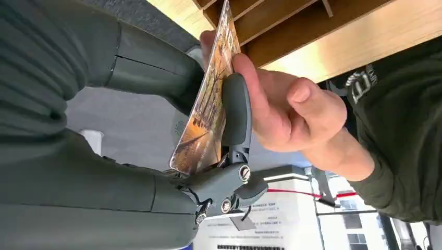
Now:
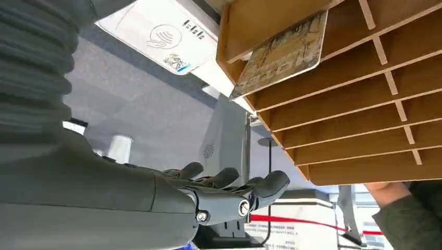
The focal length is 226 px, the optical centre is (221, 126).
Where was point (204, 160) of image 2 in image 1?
[177, 137]
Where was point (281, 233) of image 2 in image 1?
[263, 210]
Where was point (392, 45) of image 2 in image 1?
out of view
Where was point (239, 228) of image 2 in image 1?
hidden
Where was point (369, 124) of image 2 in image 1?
out of view
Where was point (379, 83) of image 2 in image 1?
out of view
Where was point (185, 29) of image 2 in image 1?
out of view
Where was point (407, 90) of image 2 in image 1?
out of view
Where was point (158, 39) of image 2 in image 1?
out of view
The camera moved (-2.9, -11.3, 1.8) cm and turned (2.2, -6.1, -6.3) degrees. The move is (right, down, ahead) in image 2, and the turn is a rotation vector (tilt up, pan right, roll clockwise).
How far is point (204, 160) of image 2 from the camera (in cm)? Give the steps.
Same point in image 1: (177, 137)
Lens distortion: small
With the camera's turn undone = (177, 137) rotated by (-2.2, 6.1, 6.3) degrees = (200, 142)
Disparity in y = 142 − 160 = -18 px
Pixels from centre = 142 − 126 = 16 px
Depth = (focal length × move down − pixels from centre × move ahead) ÷ disparity = (226 × (-11.3) − 16 × 1.8) ÷ (-18) = (-2553.8 − 28.8) ÷ (-18) = -2582.6 ÷ (-18) = 143.5 cm
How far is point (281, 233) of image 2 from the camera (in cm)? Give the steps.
Same point in image 1: (263, 210)
Lens distortion: small
With the camera's turn undone = (263, 210) rotated by (-2.2, 6.1, 6.3) degrees = (279, 228)
Disparity in y = 228 − 233 = -5 px, too small to triangulate
Depth ≈ 518.6 cm
